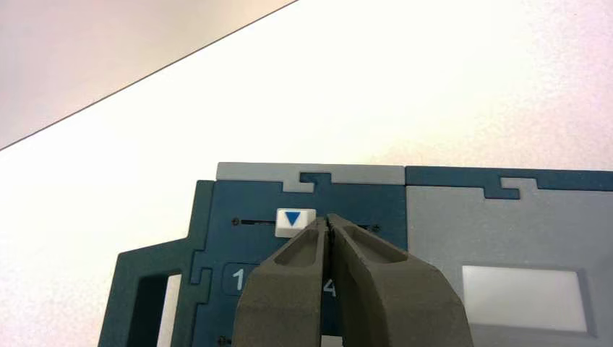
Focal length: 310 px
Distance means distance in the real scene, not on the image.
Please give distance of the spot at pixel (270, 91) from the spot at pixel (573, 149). Approx. 25 centimeters.
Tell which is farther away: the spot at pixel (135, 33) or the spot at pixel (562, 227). The spot at pixel (135, 33).
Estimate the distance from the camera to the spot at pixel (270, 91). Approx. 28 centimeters.
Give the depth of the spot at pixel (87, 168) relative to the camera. Approx. 28 centimeters.
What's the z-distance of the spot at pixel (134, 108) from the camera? Approx. 29 centimeters.
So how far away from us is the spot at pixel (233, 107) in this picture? Approx. 28 centimeters.
